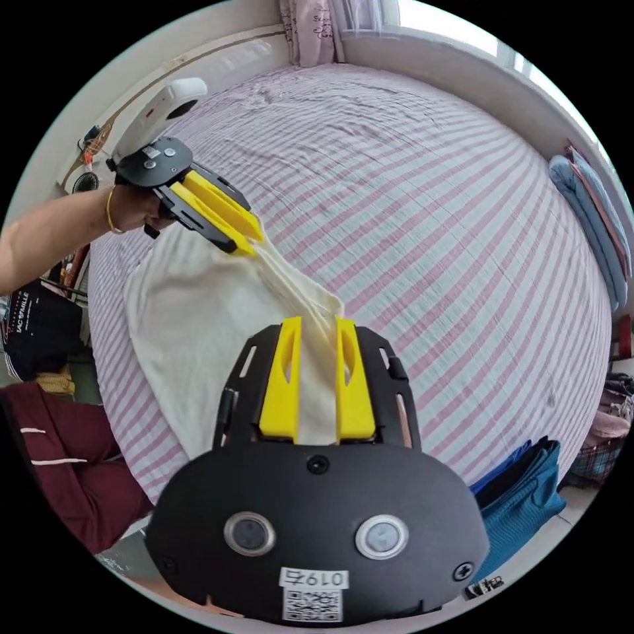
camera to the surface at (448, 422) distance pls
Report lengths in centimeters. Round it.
17
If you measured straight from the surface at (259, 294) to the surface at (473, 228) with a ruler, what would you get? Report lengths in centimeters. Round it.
32
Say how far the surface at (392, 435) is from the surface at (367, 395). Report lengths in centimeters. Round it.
2
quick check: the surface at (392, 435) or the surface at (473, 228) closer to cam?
surface at (392, 435)
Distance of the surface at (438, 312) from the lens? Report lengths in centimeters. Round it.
19
